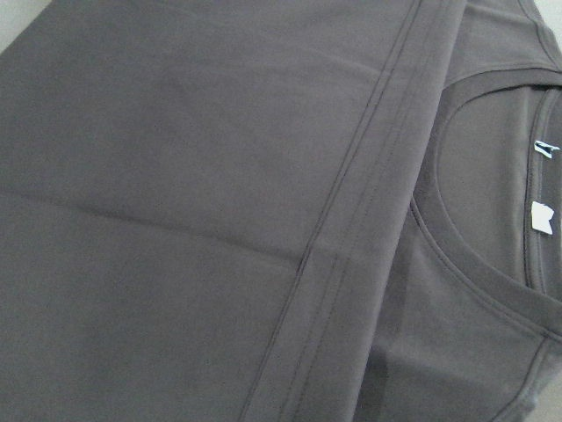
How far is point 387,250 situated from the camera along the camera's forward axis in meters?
0.227

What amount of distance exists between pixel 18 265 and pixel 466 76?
308 millimetres

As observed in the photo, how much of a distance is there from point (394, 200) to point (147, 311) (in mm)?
150

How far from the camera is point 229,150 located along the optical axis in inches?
9.73

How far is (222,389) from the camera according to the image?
0.187 m

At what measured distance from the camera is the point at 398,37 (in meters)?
0.307

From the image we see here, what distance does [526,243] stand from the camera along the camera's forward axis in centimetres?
23.7

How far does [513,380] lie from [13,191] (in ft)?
0.918

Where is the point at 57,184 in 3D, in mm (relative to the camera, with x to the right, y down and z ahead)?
(-125, -14, 227)

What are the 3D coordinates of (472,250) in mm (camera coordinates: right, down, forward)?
(109, 23, 232)

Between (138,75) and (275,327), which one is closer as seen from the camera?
(275,327)

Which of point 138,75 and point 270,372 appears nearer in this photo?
point 270,372

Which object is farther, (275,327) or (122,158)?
(122,158)

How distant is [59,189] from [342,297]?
16.6cm

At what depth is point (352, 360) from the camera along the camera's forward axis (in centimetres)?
19.8

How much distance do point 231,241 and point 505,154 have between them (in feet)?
0.614

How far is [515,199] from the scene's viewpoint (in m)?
0.250

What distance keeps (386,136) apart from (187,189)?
131 millimetres

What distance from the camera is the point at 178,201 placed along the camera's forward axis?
22.8cm

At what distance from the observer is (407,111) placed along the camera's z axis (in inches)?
10.78

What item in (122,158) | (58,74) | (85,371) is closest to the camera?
(85,371)

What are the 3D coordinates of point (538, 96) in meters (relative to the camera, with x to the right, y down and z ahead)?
(0.186, -0.082, 0.293)

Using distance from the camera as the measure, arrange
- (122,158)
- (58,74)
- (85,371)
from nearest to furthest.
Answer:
(85,371) < (122,158) < (58,74)
